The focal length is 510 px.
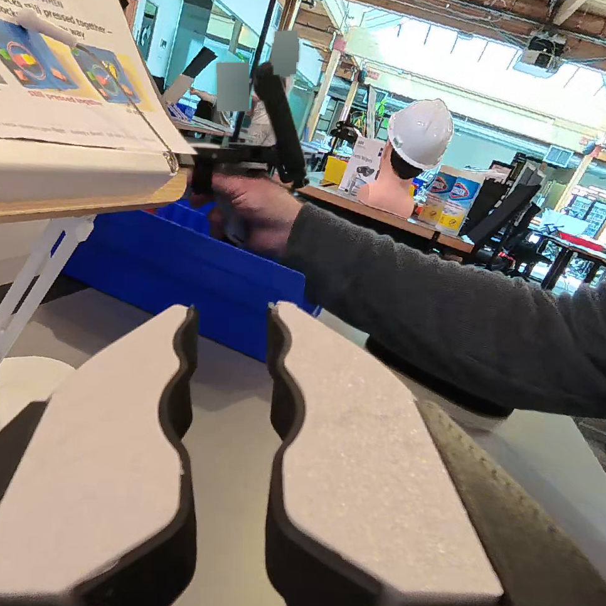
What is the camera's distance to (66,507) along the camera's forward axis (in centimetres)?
6.6

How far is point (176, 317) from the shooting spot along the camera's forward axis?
116 mm

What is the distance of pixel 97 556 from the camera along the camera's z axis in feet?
0.20

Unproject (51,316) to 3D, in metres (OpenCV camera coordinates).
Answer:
(-0.230, 0.014, 0.435)

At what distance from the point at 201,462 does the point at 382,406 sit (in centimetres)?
26.2

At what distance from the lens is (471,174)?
187.9cm

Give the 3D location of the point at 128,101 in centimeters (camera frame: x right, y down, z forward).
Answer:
(-10.3, -11.5, 29.4)

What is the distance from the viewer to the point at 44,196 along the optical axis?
20.3cm

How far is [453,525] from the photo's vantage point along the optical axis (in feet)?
0.23

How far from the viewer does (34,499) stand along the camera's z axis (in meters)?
0.07

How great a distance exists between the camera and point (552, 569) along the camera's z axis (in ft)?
0.22

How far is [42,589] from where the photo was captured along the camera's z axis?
0.06 m

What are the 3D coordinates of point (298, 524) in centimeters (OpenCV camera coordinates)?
(-0.1, 3.1, 6.9)
